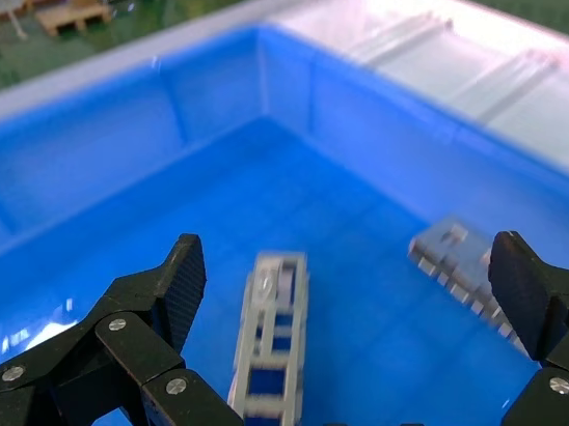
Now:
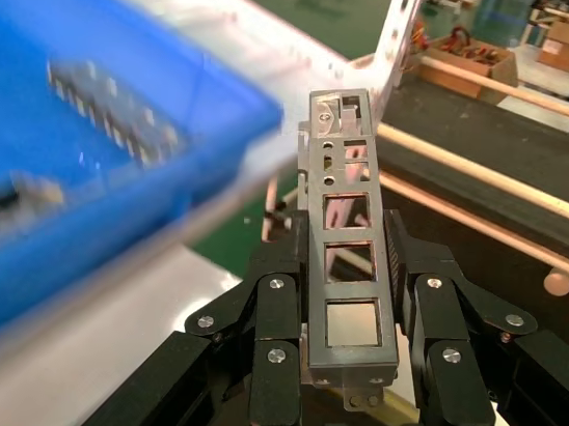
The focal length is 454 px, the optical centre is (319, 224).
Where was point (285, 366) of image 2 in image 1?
on the gripper
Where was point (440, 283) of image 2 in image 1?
on the gripper
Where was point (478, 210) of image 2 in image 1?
out of view
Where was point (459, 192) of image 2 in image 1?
out of view
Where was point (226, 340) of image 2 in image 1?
on the gripper
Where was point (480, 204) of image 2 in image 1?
out of view
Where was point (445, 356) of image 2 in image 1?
on the gripper
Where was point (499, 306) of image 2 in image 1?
on the gripper
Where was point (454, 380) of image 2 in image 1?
on the gripper
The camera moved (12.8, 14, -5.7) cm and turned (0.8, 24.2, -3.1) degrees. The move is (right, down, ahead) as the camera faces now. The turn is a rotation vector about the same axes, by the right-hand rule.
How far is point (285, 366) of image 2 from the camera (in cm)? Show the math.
Match in image 1: it moves with the camera, so can't triangulate
Depth by eye ≈ 9.4 cm
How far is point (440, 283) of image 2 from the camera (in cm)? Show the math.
Match in image 1: it moves with the camera, so can't triangulate
Depth by eye ≈ 12.0 cm
